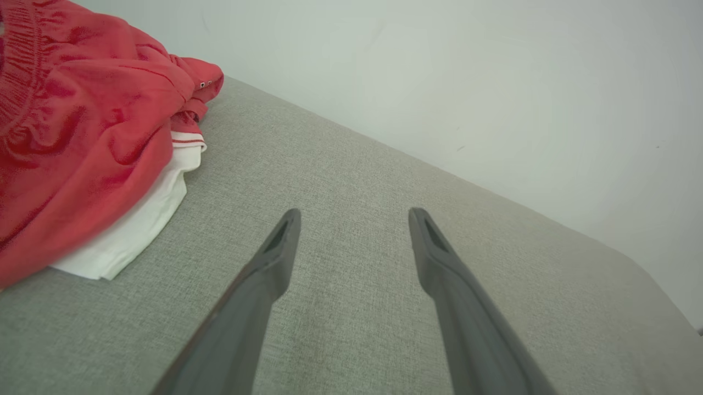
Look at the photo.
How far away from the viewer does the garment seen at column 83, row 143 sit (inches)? approx. 6.3 inches
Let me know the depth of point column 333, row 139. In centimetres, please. approx. 37.3 centimetres
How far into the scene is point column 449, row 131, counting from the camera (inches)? approx. 23.2 inches
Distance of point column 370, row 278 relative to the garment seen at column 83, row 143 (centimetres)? approx. 21.9 centimetres
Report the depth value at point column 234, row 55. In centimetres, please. approx. 54.0 centimetres
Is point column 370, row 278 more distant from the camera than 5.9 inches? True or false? true
